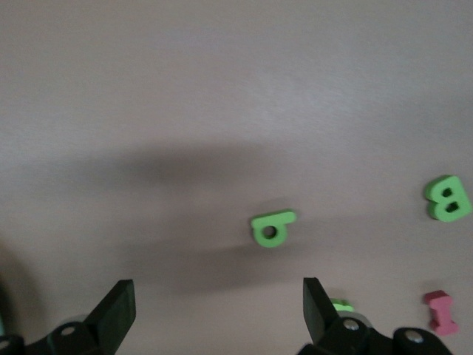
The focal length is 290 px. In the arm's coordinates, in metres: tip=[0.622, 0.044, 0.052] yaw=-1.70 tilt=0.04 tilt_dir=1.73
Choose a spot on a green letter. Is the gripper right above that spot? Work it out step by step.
Green letter: pixel (451, 205)
Spot straight below the gripper: (226, 246)
Offset right in the picture: about 0.168 m
Offset up in the picture: about 0.032 m
Picture right, in the arm's axes = (cos(yaw), sin(yaw)) = (cos(-1.70), sin(-1.70)) = (-0.129, -0.992)
Picture up, in the arm's axes = (-sin(yaw), cos(yaw)) = (0.992, -0.129)
Move = offset right * picture right + offset up * picture up = 0.168 * (-0.129, -0.992) + 0.032 * (0.992, -0.129) = (0.010, -0.171) m
Goal = tip + move = (0.622, 0.044) + (0.010, -0.171) = (0.632, -0.127) m
Distance to move = sqrt(0.010^2 + (-0.171)^2) = 0.171 m
Lined up (within 0.02 m)? 0.171 >= 0.02, so no
